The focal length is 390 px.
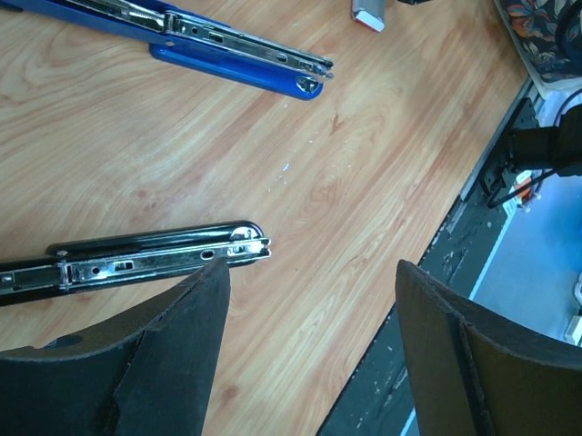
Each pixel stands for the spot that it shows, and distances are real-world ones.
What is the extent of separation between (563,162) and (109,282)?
0.55 m

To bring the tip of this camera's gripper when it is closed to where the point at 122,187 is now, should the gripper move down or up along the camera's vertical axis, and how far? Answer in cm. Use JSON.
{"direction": "up", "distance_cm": 4.0}

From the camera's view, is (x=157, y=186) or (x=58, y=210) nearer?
(x=58, y=210)

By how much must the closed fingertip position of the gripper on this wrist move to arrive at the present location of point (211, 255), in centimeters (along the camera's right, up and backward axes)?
(-6.5, -0.8, -13.9)

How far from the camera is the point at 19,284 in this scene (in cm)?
22.1

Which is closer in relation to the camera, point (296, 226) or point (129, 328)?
point (129, 328)

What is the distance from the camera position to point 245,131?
1.076ft

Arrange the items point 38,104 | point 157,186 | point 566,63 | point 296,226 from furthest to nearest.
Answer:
point 566,63 > point 296,226 > point 157,186 > point 38,104

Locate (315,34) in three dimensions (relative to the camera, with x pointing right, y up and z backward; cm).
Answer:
(2.3, 17.2, -36.6)

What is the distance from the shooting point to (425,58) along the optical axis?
46.4cm

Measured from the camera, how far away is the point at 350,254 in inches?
15.89

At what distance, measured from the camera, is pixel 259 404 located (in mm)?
346

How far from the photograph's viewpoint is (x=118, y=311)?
277 mm

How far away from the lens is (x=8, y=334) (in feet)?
0.79

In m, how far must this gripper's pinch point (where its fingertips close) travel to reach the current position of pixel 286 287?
0.21

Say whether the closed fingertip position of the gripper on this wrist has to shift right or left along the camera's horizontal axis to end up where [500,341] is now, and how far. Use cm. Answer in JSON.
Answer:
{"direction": "right", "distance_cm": 3.3}

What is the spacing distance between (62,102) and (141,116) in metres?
0.05

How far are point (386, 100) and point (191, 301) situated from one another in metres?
0.38

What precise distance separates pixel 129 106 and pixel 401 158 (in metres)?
0.29

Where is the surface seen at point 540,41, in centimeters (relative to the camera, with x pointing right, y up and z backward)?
(34.1, 24.2, -51.3)

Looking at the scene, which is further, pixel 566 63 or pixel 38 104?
pixel 566 63

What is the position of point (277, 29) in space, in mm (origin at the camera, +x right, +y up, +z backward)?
(-11, 164, -342)

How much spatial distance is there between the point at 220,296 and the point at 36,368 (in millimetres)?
90

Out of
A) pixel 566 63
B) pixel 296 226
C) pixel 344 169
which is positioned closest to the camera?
pixel 296 226

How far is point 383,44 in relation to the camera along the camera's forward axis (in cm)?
42.1

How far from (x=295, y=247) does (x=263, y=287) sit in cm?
4.7

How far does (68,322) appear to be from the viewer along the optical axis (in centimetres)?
25.9
